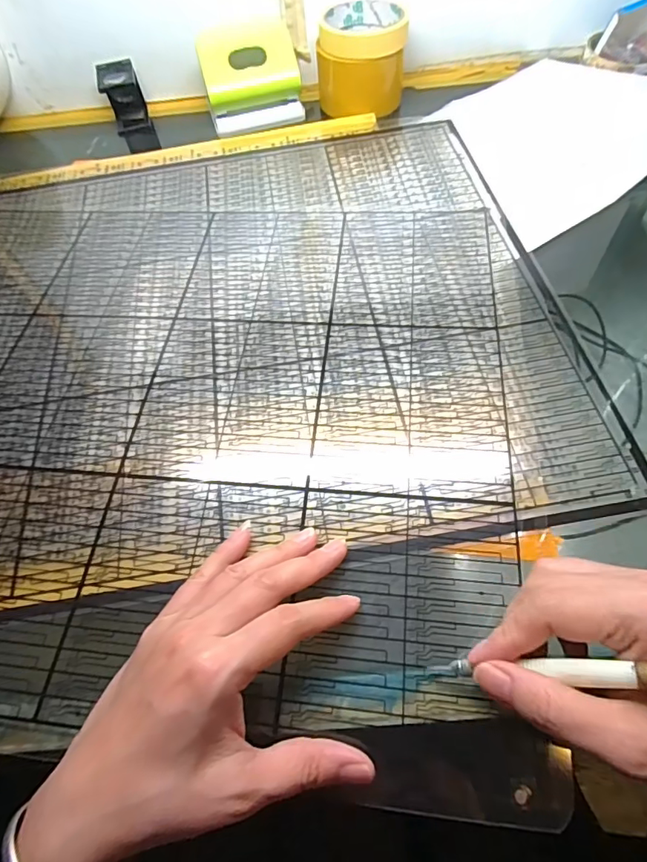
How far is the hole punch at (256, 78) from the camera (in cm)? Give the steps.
Edges: (240, 23), (260, 130)
True size ≈ 11.4 cm
Apparent size = sqrt((260 - 240)^2 + (130 - 23)^2) = 109 px
Focal length ≈ 470 px
Distance = focal length * true size / apparent size = 470 * 11.4 / 109 = 49.2 cm
